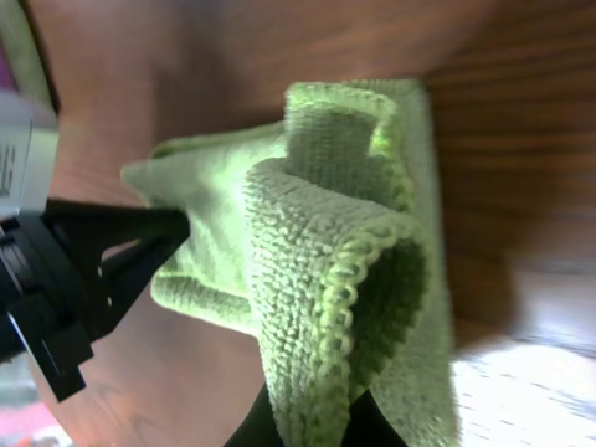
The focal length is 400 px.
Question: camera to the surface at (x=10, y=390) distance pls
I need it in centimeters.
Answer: about 111.7 centimeters

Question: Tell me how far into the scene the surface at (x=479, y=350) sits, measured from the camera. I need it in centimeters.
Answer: about 14.1 centimeters

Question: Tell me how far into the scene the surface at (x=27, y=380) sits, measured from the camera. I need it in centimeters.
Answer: about 114.2 centimeters

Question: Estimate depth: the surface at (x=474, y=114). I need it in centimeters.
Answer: about 12.3 centimeters

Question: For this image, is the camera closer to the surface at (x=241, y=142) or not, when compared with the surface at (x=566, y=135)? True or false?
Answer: false

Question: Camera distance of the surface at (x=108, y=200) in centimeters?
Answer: about 34.1 centimeters

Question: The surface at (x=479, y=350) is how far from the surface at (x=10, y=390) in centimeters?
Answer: about 136.2 centimeters

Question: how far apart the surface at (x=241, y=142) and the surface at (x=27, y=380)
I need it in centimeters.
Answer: about 129.2 centimeters

